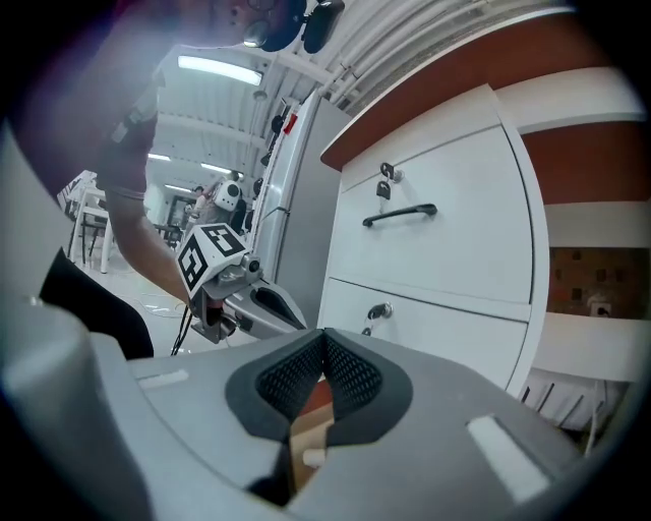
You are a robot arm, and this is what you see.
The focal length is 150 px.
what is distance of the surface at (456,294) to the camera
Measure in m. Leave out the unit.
0.113
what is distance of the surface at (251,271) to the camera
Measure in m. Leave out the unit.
0.217
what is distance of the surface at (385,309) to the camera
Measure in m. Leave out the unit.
0.172
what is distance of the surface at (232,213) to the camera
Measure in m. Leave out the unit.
2.078
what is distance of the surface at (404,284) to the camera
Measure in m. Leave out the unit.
0.164
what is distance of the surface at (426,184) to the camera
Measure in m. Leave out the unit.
0.155
